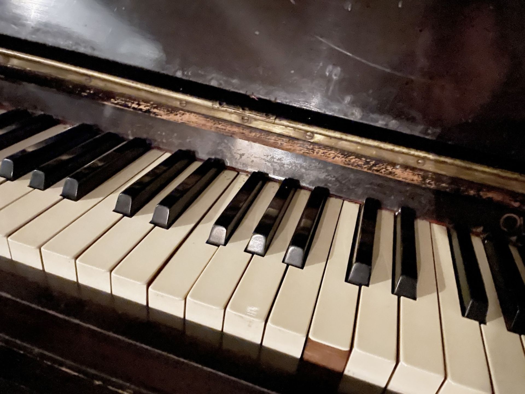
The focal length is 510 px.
> Tell me which of the white piano key at (x=377, y=314) and the black piano key at (x=73, y=160) is more distant from the lens.
black piano key
> Would you mind estimating how wide the white piano key at (x=377, y=314) is? Use centimeters. Just the number.
2.4
